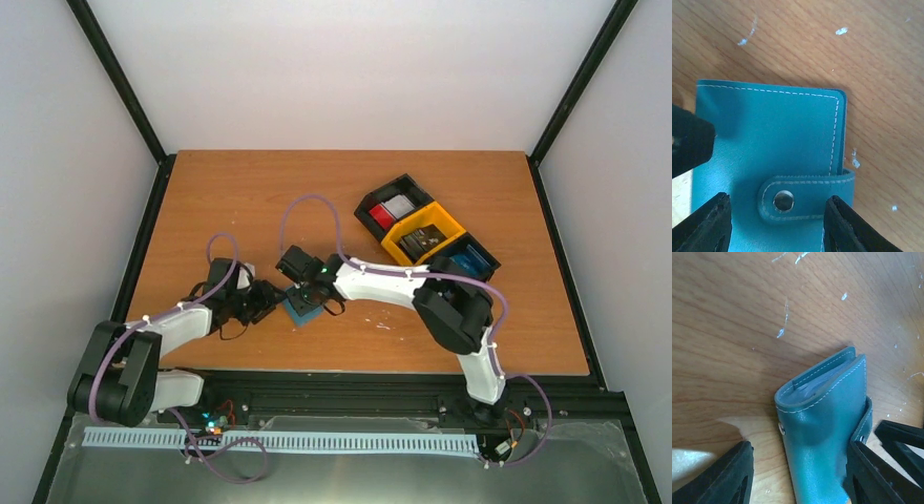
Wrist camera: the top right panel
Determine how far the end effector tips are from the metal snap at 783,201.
My estimate: 0.2 cm.

